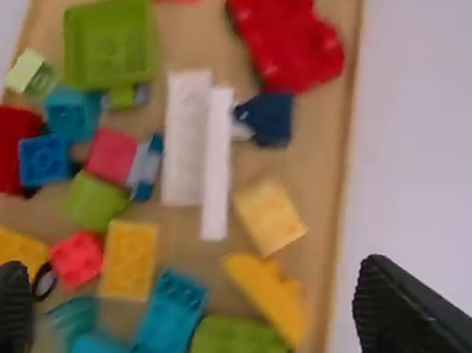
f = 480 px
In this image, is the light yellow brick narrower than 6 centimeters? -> Yes
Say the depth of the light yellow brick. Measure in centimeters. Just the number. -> 31.1
